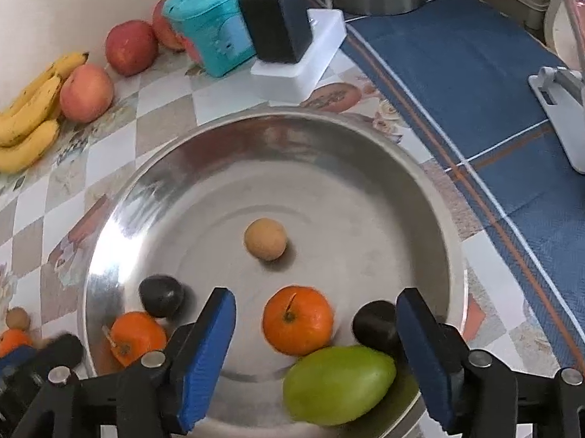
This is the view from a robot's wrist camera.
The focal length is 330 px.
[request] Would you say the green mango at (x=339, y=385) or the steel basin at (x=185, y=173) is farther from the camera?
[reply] The steel basin lies farther out.
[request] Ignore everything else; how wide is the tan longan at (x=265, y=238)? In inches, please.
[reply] Close to 1.0 in.
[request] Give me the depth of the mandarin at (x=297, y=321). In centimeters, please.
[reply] 15.3 cm, roughly.
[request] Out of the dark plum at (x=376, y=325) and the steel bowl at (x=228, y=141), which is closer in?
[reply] The dark plum is closest.
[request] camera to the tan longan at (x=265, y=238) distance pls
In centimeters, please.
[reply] 18.9 cm.
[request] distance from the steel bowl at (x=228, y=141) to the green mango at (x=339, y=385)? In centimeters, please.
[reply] About 17.7 cm, straight-line.
